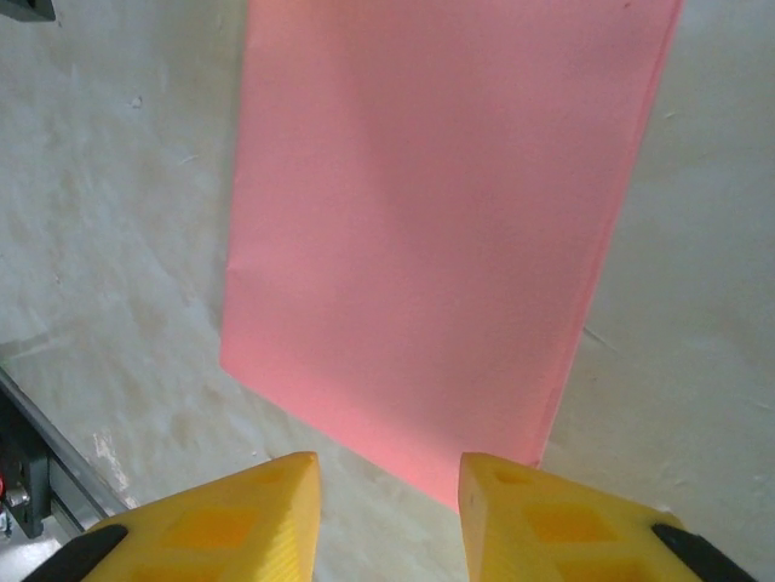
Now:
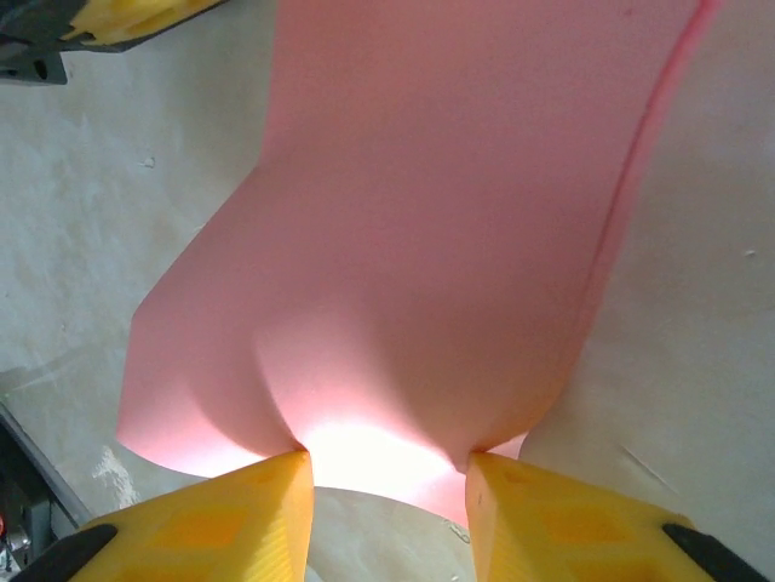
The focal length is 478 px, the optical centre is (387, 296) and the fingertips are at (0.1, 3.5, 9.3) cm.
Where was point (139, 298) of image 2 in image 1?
[132, 238]
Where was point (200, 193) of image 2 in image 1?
[186, 128]
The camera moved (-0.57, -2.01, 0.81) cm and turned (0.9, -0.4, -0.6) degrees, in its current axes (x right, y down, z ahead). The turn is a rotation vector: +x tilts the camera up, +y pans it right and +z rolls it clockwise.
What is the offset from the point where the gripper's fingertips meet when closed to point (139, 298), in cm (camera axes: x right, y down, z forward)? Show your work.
Match in image 1: (132, 238)
Lens distortion: small
Corrected for the turn = (132, 238) rotated by (-0.9, 0.4, 0.6) degrees = (137, 243)
Shift in y = 243 - 298 = -55 px
Pixels from centre = 243 - 296 = -53 px
Depth = (focal length * move down - pixels from centre * move ahead) / shift = (478 * (-2.01) - (-53) * 0.81) / (-55) = (-960.78 - (-42.93)) / (-55) = -917.85 / (-55) = 16.7 cm
Right of the camera = (x - centre x) * depth / focal length = (139 - 387) * 16.7 / 478 = -8.7 cm
Down from the camera = (y - centre y) * depth / focal length = (298 - 296) * 16.7 / 478 = 0.1 cm
Offset = (right, down, depth) - fingertips = (-8.7, 0.1, 16.7) - (0.1, 3.5, 9.3) = (-8.8, -3.4, 7.4) cm
Between the fingers? no
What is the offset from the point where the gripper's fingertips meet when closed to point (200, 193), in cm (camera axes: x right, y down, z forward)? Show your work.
Match in image 1: (186, 128)
Lens distortion: small
Corrected for the turn = (186, 128) rotated by (-0.9, 0.4, 0.6) degrees = (193, 135)
Shift in y = 135 - 193 = -58 px
Pixels from centre = 135 - 296 = -161 px
Depth = (focal length * move down - pixels from centre * move ahead) / shift = (478 * (-2.01) - (-161) * 0.81) / (-58) = (-960.78 - (-130.41)) / (-58) = -830.37 / (-58) = 14.3 cm
Right of the camera = (x - centre x) * depth / focal length = (200 - 387) * 14.3 / 478 = -5.6 cm
Down from the camera = (y - centre y) * depth / focal length = (193 - 296) * 14.3 / 478 = -3.1 cm
Offset = (right, down, depth) - fingertips = (-5.6, -3.1, 14.3) - (0.1, 3.5, 9.3) = (-5.7, -6.6, 5.0) cm
Between the fingers? no
